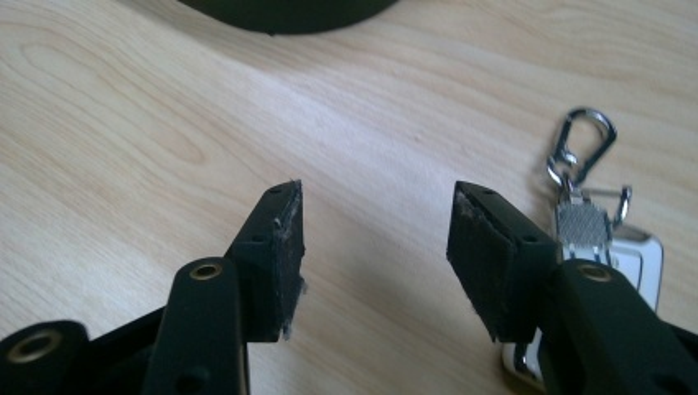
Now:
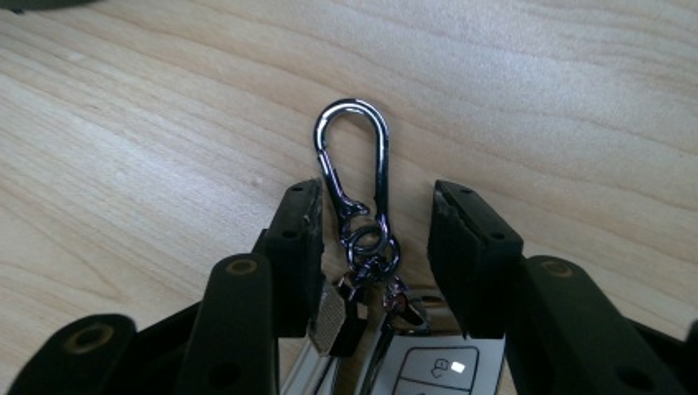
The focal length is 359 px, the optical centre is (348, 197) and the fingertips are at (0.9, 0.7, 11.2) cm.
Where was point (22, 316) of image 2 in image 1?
[198, 229]
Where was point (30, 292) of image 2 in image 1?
[219, 212]
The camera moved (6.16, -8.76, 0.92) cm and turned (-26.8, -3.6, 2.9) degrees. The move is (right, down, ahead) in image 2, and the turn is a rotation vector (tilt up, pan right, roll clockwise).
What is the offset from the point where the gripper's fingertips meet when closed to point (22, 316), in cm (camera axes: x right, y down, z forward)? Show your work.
Match in image 1: (198, 229)
Lens distortion: small
Without the rotation = (198, 229) rotated by (26.8, 3.6, -2.9) degrees = (213, 63)
Disparity in y = 63 - 316 = -253 px
Pixels from centre = 63 - 197 = -134 px
Depth = (focal length * move down - pixels from centre * move ahead) / disparity = (359 * (-8.76) - (-134) * 0.92) / (-253) = (-3144.84 - (-123.28)) / (-253) = -3021.56 / (-253) = 11.9 cm
Right of the camera = (x - centre x) * depth / focal length = (22 - 348) * 11.9 / 359 = -10.8 cm
Down from the camera = (y - centre y) * depth / focal length = (316 - 197) * 11.9 / 359 = 3.9 cm
Offset = (right, down, depth) - fingertips = (-10.8, 3.9, 11.9) - (0.9, 0.7, 11.2) = (-11.7, 3.2, 0.7) cm
If I closed now, would that point be between the fingertips? no
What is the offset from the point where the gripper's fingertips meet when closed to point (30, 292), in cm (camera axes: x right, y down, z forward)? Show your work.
Match in image 1: (219, 212)
Lens distortion: small
Without the rotation = (219, 212) rotated by (26.8, 3.6, -2.9) degrees = (230, 43)
Disparity in y = 43 - 292 = -249 px
Pixels from centre = 43 - 197 = -154 px
Depth = (focal length * move down - pixels from centre * move ahead) / disparity = (359 * (-8.76) - (-154) * 0.92) / (-249) = (-3144.84 - (-141.68)) / (-249) = -3003.16 / (-249) = 12.1 cm
Right of the camera = (x - centre x) * depth / focal length = (30 - 348) * 12.1 / 359 = -10.7 cm
Down from the camera = (y - centre y) * depth / focal length = (292 - 197) * 12.1 / 359 = 3.2 cm
Offset = (right, down, depth) - fingertips = (-10.7, 3.2, 12.1) - (0.9, 0.7, 11.2) = (-11.6, 2.5, 0.9) cm
If I closed now, would that point be between the fingertips? no
